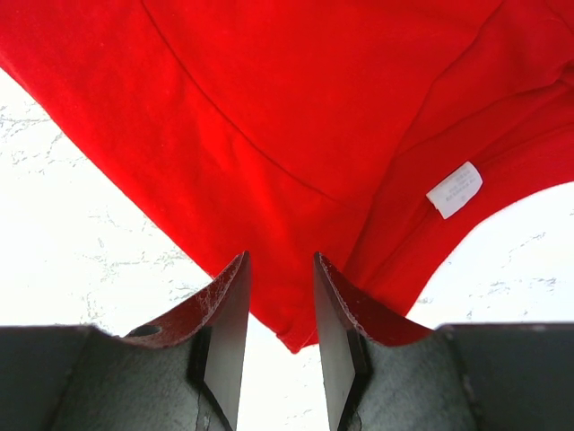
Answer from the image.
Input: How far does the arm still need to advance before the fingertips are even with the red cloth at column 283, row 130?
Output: approx. 5.8 centimeters
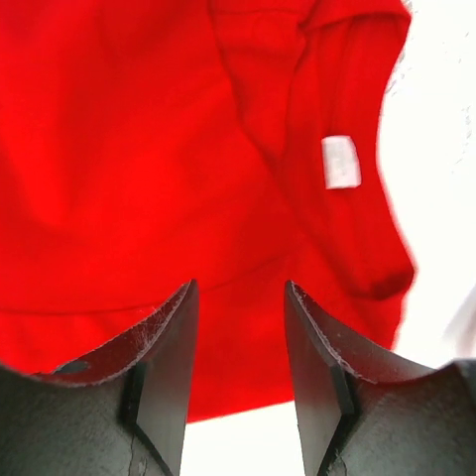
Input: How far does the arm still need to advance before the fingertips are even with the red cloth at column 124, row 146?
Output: approx. 7.2 centimeters
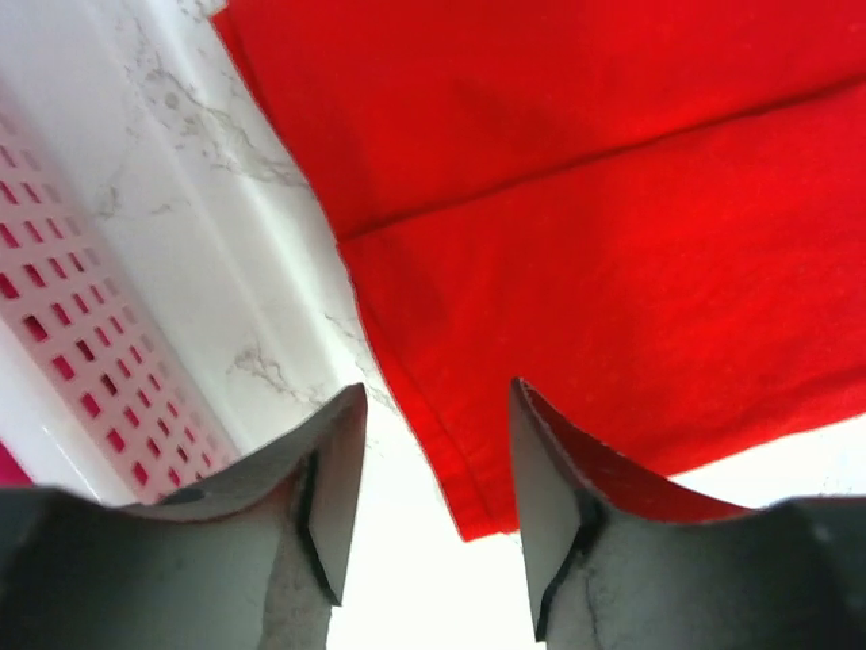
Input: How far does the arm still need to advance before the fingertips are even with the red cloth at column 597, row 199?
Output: approx. 6.8 centimeters
